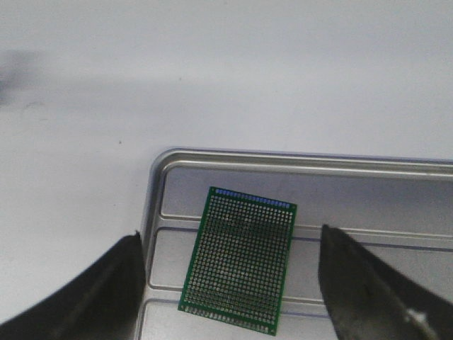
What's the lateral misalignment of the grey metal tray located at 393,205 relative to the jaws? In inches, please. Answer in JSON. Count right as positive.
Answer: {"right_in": 4.2}
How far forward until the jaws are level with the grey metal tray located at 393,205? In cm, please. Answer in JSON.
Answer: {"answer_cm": 10.8}
